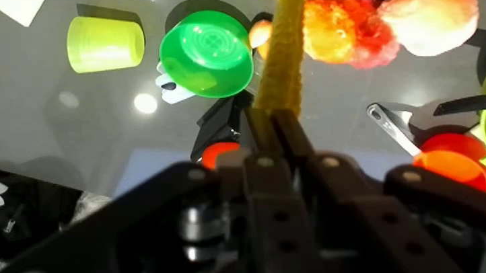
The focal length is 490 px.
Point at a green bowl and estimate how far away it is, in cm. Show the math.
Pixel: (204, 50)
Edge pixels: (161, 62), (250, 47)
Size in the image = √((250 - 161)² + (62 - 47)²) = 90 px
Actual size ≈ 11.5 cm
Depth = focal length × actual size / size in the image = 490 × 11.5 / 90 = 62.6 cm
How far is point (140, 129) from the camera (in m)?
0.821
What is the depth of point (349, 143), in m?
0.701
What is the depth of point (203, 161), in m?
0.667
